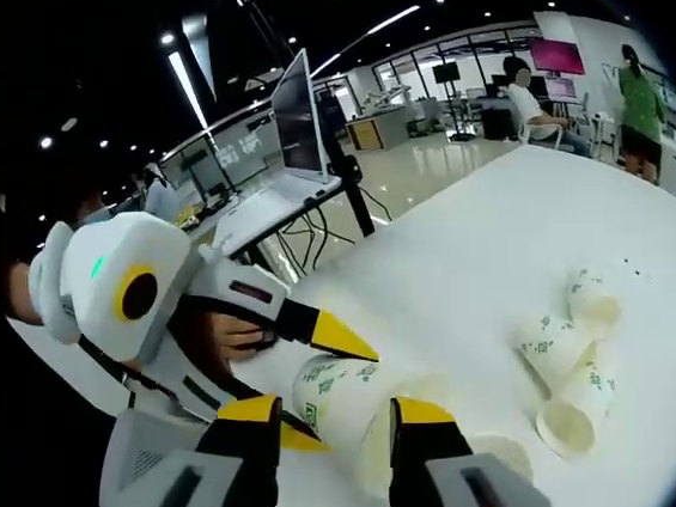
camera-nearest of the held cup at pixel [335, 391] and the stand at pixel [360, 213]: the held cup
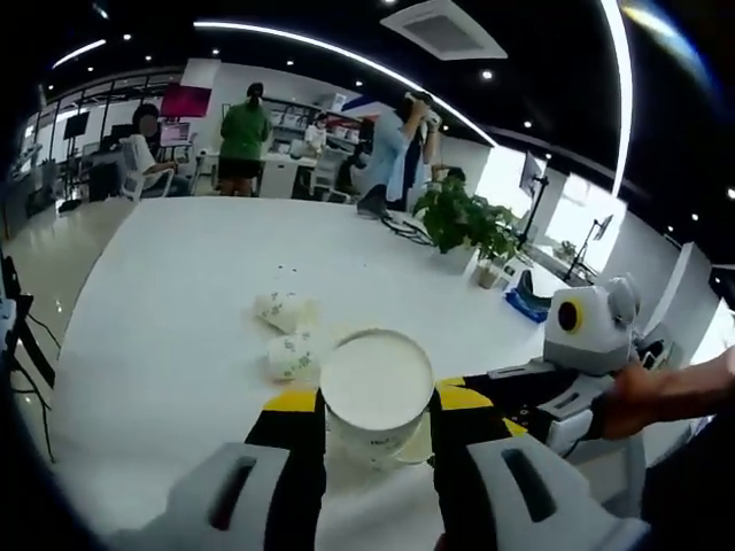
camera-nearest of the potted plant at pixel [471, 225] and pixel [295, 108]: the potted plant at pixel [471, 225]
